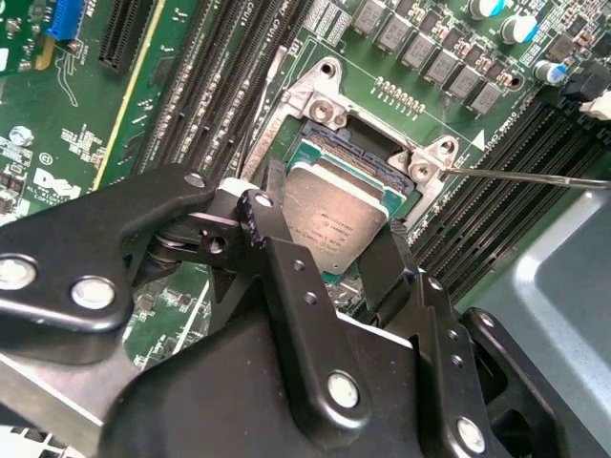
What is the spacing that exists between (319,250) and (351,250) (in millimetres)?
13

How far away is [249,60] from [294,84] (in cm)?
1.8

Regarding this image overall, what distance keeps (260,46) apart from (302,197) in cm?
5.5

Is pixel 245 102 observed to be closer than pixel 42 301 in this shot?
No

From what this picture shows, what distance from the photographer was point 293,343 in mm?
67

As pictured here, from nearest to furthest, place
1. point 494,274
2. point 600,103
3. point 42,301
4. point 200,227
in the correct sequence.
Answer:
point 42,301
point 200,227
point 600,103
point 494,274

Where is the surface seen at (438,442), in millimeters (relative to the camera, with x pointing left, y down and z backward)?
(-24, 38, -66)

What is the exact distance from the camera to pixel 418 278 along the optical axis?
12.0 cm

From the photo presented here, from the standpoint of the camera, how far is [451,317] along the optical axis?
0.338 ft

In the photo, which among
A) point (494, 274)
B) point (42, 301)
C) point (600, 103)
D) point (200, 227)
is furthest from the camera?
point (494, 274)

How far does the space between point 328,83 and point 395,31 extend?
1.10 inches

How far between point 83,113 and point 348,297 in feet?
0.45

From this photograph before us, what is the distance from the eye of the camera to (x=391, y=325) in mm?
112

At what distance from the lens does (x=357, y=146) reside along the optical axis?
14.8 centimetres

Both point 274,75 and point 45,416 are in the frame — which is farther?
point 274,75

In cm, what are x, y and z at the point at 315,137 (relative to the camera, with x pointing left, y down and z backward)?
(-0.4, -3.4, -14.5)

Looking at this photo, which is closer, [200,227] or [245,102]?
[200,227]

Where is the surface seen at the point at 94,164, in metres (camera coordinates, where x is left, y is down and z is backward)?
(0.087, -0.026, -0.156)

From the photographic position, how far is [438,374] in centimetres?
7.9

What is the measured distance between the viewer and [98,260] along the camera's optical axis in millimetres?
67

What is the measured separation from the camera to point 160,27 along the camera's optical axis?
0.10 meters

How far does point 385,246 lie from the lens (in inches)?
5.49
